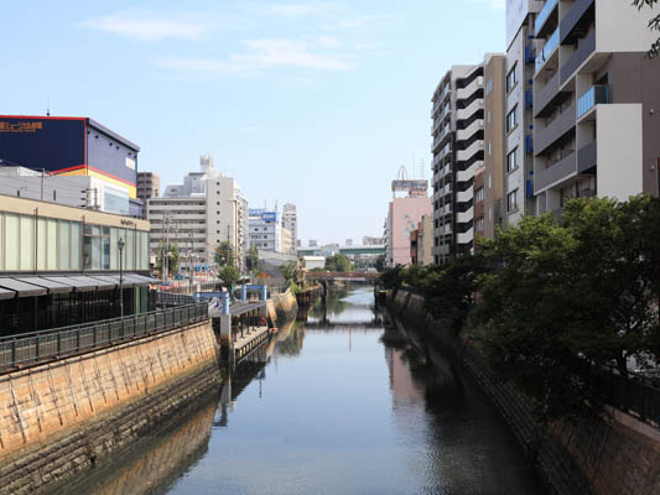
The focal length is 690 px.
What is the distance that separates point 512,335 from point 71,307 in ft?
77.1

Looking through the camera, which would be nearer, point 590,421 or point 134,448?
point 590,421

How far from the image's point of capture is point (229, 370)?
53.3 metres

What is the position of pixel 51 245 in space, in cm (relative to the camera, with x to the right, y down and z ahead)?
(-1377, -9, 3409)

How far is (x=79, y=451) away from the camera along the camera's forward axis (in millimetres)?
25992

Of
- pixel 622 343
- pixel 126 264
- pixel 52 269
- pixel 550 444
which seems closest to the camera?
pixel 622 343

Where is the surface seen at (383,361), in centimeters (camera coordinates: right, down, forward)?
(475, 1020, 6093)

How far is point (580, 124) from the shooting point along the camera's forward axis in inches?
1545

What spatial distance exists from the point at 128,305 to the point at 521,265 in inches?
999

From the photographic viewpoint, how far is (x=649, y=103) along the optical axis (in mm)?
35342

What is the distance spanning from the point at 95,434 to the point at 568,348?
60.5 ft

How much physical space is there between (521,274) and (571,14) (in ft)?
69.0

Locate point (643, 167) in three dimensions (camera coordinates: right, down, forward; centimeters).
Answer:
(1643, -419, 3569)

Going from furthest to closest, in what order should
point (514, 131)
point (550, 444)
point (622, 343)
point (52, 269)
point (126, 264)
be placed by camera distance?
point (514, 131), point (126, 264), point (52, 269), point (550, 444), point (622, 343)

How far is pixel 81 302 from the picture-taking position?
3699 centimetres

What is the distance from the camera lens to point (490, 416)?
3749 cm

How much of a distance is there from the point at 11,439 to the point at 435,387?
30529 mm

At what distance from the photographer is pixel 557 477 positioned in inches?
957

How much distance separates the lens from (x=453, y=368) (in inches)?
2173

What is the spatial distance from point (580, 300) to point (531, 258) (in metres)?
4.15

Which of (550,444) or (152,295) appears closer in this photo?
(550,444)

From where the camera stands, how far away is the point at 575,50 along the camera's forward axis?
42.6 metres

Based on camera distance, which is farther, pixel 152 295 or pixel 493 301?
pixel 152 295
